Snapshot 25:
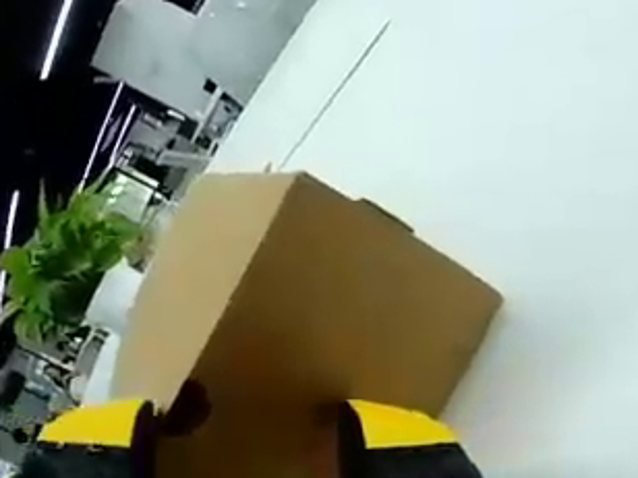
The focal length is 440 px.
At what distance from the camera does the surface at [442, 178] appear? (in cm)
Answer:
about 23.7 cm
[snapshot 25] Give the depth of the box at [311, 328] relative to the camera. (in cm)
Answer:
about 12.1 cm
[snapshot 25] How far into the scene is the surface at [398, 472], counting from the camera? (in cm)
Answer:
about 8.4 cm
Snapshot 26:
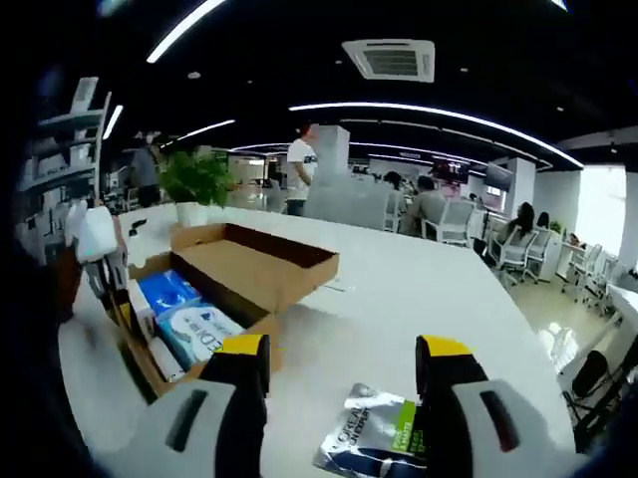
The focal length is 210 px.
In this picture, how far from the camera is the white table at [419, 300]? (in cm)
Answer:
about 42.8 cm
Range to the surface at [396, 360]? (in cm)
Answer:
about 26.2 cm
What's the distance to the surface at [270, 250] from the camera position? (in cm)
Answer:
about 40.0 cm
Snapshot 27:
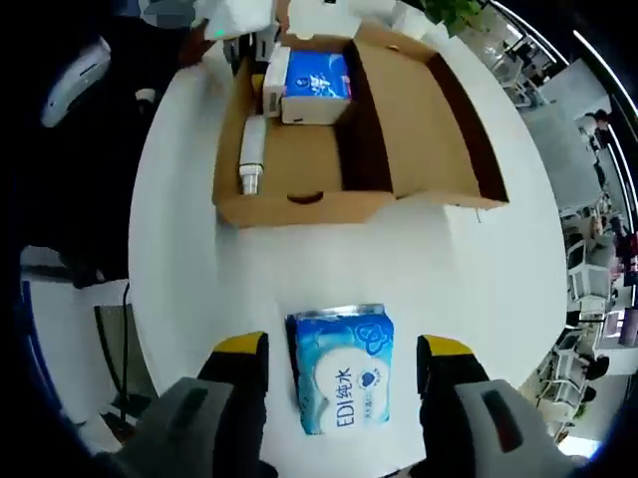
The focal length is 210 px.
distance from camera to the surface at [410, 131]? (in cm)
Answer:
about 19.7 cm
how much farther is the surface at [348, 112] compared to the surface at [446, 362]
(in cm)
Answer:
about 17.8 cm
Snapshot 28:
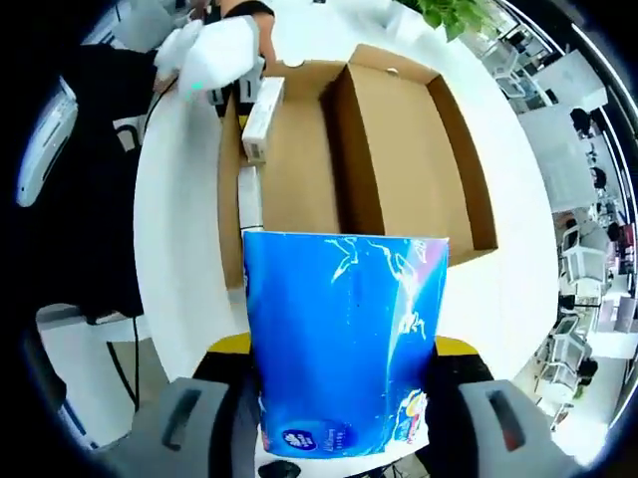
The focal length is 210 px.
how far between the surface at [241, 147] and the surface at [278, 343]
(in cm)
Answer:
about 28.0 cm
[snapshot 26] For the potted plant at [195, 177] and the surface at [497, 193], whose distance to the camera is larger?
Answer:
the surface at [497, 193]
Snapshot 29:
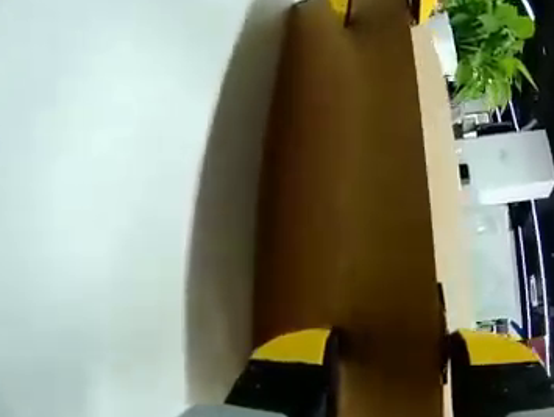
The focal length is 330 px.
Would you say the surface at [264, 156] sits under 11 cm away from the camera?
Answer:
no
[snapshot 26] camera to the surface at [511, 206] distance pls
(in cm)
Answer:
about 306.3 cm
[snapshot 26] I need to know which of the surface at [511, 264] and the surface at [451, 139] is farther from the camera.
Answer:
the surface at [451, 139]
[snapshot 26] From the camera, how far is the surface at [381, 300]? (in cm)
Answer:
about 42.1 cm
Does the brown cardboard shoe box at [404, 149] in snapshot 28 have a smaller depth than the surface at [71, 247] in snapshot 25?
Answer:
yes
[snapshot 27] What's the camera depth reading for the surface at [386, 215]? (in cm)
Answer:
about 27.2 cm
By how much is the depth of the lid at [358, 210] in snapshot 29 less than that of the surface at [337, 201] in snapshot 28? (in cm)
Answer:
16.2 cm
